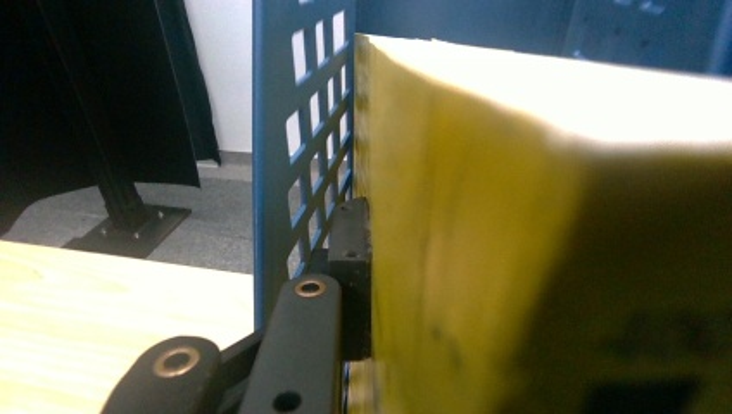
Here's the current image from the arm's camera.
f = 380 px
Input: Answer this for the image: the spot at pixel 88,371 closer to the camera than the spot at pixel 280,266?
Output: No
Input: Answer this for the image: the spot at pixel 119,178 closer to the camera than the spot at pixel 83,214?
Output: Yes
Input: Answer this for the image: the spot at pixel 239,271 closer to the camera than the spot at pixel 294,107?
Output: No
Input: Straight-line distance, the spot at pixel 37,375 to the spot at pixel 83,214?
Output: 157.1 centimeters
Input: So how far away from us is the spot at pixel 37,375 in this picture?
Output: 27.1 centimeters
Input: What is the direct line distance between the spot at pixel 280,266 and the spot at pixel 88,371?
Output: 27.6 centimeters
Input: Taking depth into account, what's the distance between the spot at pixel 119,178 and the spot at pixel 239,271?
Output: 54.5 centimeters
